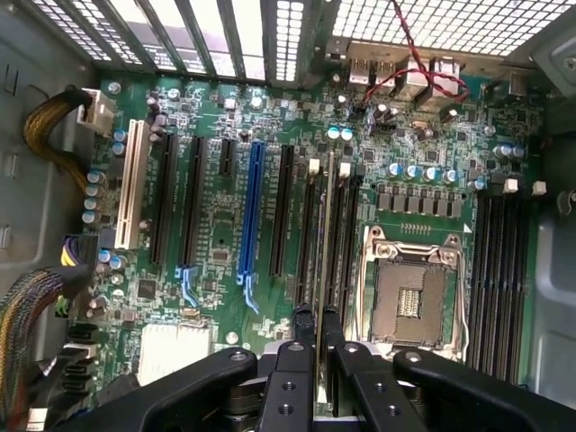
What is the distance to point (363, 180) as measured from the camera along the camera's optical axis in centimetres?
23.8

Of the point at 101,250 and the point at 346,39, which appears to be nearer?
the point at 346,39

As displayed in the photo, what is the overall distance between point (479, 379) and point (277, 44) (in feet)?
0.591

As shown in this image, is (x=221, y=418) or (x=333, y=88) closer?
(x=221, y=418)

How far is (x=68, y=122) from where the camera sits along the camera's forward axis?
9.05 inches

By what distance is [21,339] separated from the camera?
0.162 metres

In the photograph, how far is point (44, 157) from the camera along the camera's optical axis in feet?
0.663

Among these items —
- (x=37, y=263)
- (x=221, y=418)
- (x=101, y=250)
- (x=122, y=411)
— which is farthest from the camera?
(x=101, y=250)

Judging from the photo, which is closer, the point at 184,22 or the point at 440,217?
the point at 184,22

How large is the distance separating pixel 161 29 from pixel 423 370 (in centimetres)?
20.4

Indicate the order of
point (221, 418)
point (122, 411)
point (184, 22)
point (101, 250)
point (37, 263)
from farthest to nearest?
point (101, 250)
point (37, 263)
point (184, 22)
point (221, 418)
point (122, 411)

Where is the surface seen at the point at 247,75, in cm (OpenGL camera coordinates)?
(-2.7, 9.9, -24.1)

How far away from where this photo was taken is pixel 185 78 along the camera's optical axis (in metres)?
0.250

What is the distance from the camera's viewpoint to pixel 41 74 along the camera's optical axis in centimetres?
19.9

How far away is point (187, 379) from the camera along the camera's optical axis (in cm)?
8.9

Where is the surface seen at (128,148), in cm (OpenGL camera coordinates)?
(-10.4, 4.7, -23.1)

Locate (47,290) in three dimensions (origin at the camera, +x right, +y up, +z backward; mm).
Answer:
(-114, -33, -167)

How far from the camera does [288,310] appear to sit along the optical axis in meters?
0.246

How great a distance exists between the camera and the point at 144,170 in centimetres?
24.2

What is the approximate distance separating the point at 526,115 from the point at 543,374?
184 millimetres

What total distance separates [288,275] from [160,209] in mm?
98

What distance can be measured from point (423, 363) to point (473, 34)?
19.1cm

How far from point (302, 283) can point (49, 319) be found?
0.169m
